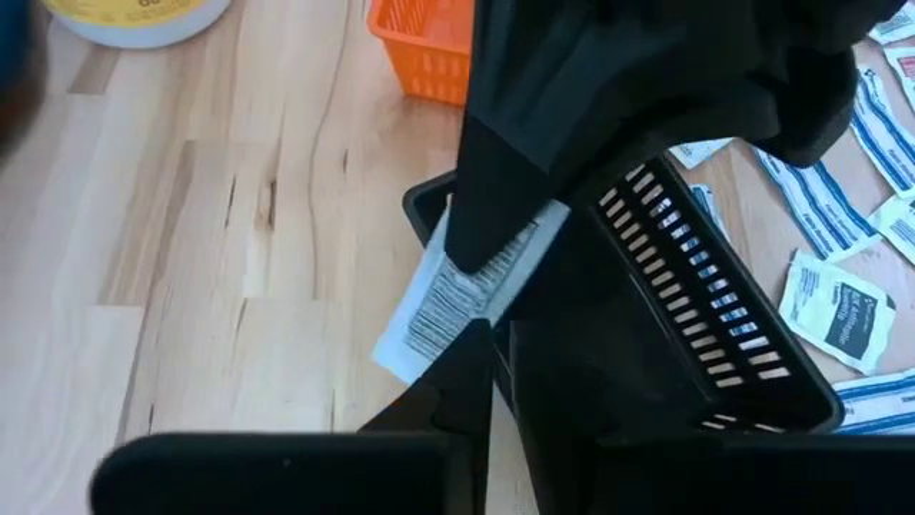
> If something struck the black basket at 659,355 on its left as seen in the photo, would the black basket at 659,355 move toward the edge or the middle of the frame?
the edge
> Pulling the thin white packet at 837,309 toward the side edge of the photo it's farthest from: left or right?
left
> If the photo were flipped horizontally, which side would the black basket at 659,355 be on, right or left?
left
